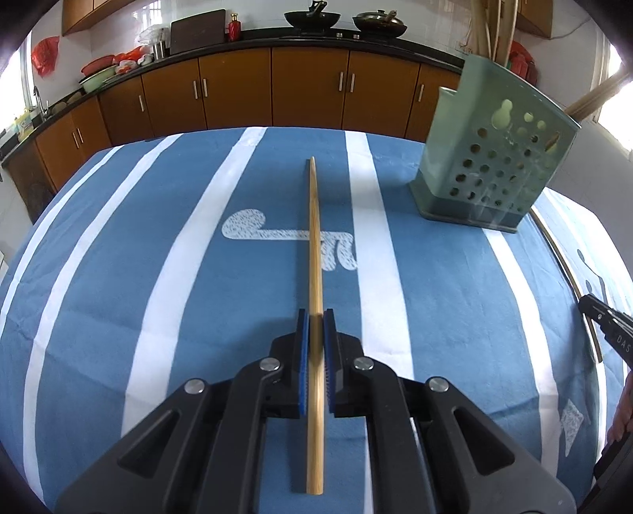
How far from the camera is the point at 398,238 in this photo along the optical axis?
0.175 meters

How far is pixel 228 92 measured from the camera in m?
0.983

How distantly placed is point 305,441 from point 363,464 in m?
0.031

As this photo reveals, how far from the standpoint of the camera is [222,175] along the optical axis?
0.216m

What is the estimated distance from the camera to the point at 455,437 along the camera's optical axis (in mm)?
39

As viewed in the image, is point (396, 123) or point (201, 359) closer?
point (201, 359)

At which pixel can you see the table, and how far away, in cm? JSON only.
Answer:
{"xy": [119, 277], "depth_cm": 13.6}

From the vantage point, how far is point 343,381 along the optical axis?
0.068m

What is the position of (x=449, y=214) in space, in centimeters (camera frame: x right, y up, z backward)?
(11.7, 3.9, -18.8)

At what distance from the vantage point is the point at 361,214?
7.42 inches

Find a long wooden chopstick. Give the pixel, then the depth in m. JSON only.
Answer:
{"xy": [315, 245], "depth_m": 0.157}

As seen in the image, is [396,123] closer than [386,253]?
No

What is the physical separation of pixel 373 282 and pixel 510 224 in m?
0.177

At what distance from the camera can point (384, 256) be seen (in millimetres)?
163

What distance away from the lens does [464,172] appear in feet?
0.507

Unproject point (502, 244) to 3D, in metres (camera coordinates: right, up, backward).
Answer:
(0.179, 0.014, -0.183)

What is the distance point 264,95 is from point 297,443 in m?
1.339

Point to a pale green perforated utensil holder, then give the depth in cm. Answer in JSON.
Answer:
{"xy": [491, 158], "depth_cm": 13.9}

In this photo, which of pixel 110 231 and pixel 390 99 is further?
pixel 390 99

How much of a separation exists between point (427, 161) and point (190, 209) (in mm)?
208
